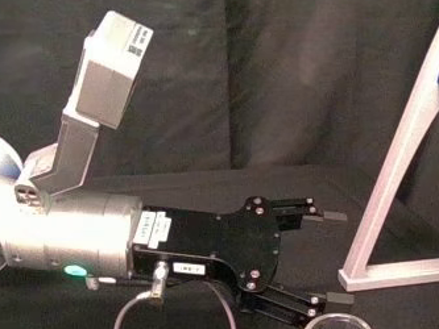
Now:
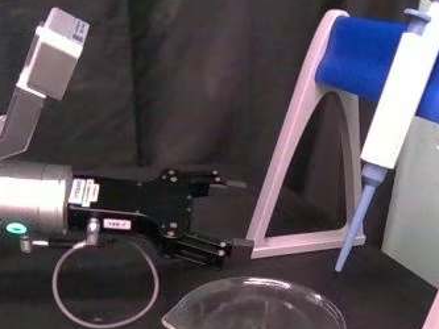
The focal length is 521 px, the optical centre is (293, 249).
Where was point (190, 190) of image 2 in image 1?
[279, 223]
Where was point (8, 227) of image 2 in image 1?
[66, 269]
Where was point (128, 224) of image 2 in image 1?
[202, 269]
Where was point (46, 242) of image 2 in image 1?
[114, 280]
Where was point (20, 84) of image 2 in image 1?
[68, 111]
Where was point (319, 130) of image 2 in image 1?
[433, 128]
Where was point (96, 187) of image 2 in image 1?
[168, 222]
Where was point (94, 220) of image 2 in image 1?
[162, 264]
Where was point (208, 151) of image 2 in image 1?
[306, 152]
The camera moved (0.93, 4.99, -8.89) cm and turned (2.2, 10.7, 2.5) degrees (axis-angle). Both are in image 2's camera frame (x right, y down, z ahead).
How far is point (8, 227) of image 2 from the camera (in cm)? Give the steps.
In image 1: (66, 269)
Lens distortion: small
With the camera's turn undone = (66, 269) rotated by (-2.2, -10.7, -2.5) degrees = (-61, 306)
Shift in y = 306 - 227 = 79 px
Pixels from centre = 306 - 249 = 57 px
Depth = (focal length * move down - pixels from centre * move ahead) / shift = (521 * 4.99 - 57 * (-8.89)) / 79 = (2599.79 - (-506.73)) / 79 = 3106.52 / 79 = 39.3 cm
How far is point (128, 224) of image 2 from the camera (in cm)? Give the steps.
In image 1: (202, 269)
Lens distortion: small
With the camera's turn undone = (202, 269) rotated by (-2.2, -10.7, -2.5) degrees = (98, 297)
Shift in y = 297 - 224 = 73 px
Pixels from centre = 297 - 249 = 48 px
Depth = (focal length * move down - pixels from centre * move ahead) / shift = (521 * 4.99 - 48 * (-8.89)) / 73 = (2599.79 - (-426.72)) / 73 = 3026.51 / 73 = 41.5 cm
